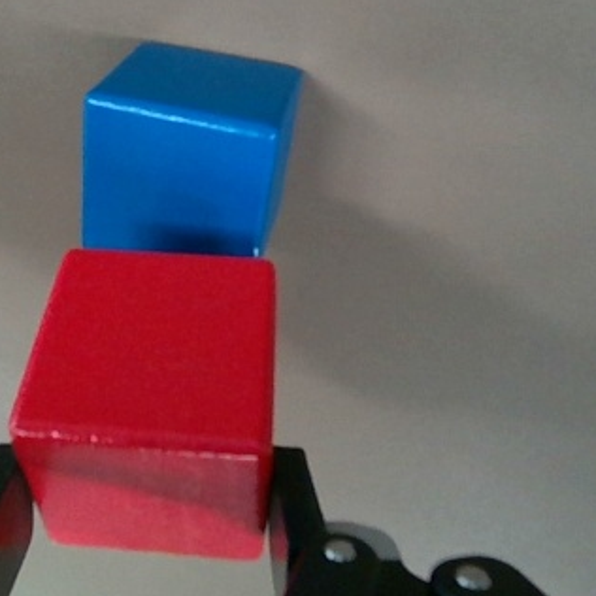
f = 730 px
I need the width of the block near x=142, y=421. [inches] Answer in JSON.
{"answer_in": 1.9}
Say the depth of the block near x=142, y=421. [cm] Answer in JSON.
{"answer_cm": 13.4}
